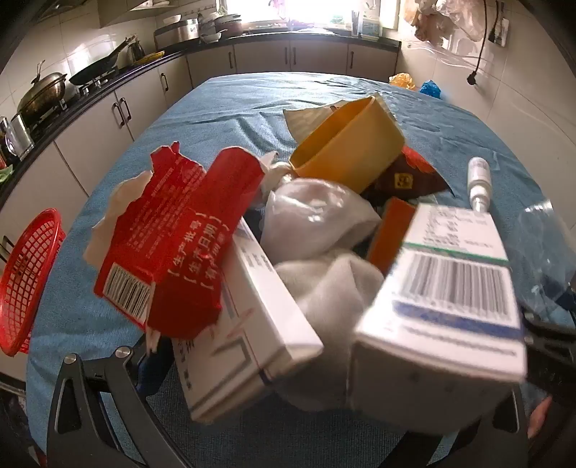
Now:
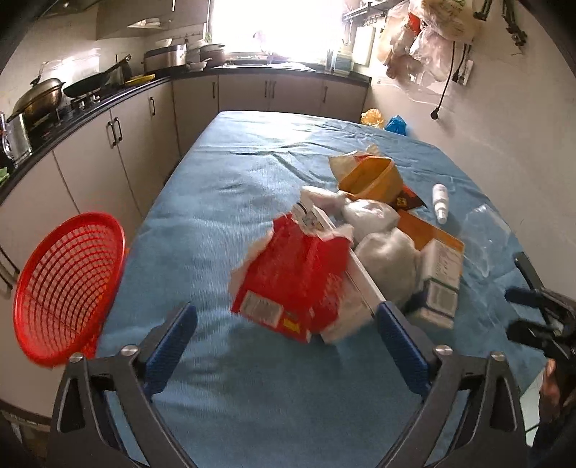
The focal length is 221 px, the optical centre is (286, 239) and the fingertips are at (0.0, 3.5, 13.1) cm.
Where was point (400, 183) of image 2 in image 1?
[396, 144]
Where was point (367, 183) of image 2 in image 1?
[325, 143]
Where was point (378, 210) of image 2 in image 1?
[318, 205]
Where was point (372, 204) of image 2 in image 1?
[315, 189]
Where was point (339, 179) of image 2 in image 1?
[299, 141]
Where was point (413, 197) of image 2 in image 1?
[428, 173]
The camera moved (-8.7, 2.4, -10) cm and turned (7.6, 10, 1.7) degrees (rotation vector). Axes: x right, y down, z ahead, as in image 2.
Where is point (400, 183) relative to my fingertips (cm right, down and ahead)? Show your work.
In image 1: (396, 144)
Lens distortion: too large to triangulate
Depth ≈ 21.3 cm
Right of the camera ≈ 12.3 cm
Down from the camera ≈ -6.1 cm
Offset = (right, down, depth) - fingertips = (12.3, -6.1, 21.3) - (0.0, 3.5, 13.1) = (12.3, -9.6, 8.2) cm
Between the fingers? no
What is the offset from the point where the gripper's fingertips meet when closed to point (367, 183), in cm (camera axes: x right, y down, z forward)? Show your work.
In image 1: (325, 143)
Lens distortion: small
Without the rotation = (325, 143) rotated by (-7.6, -10, -1.7) degrees = (283, 177)
Parallax in x = 283 - 367 = -84 px
Pixels from centre = 283 - 286 = -3 px
Depth = (focal length · move right - pixels from centre · move ahead) / parallax = (221 · (-8.7) - (-3) · (-10)) / (-84) = (-1922.7 - 30) / (-84) = -1952.7 / (-84) = 23.2 cm
Right of the camera ≈ 9.1 cm
Down from the camera ≈ -6.4 cm
Offset = (right, down, depth) - fingertips = (9.1, -6.4, 23.2) - (0.0, 3.5, 13.1) = (9.1, -9.9, 10.1) cm
Between the fingers? no
